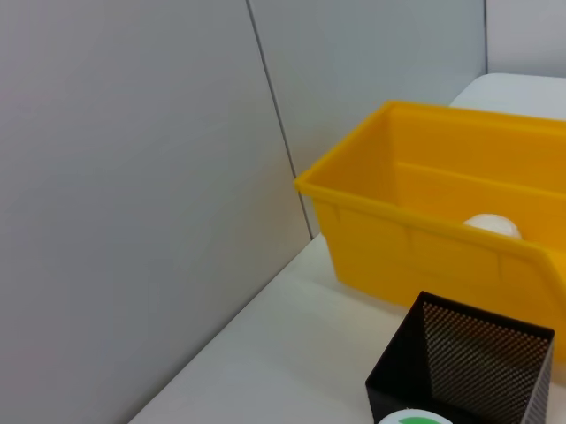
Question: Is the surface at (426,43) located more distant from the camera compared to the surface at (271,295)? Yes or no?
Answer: yes

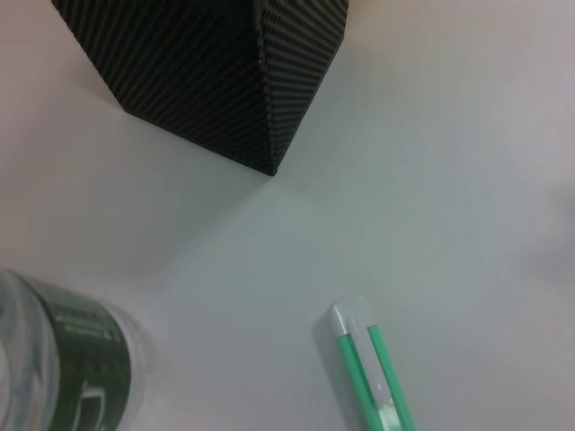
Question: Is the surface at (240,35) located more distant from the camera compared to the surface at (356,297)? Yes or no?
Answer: no

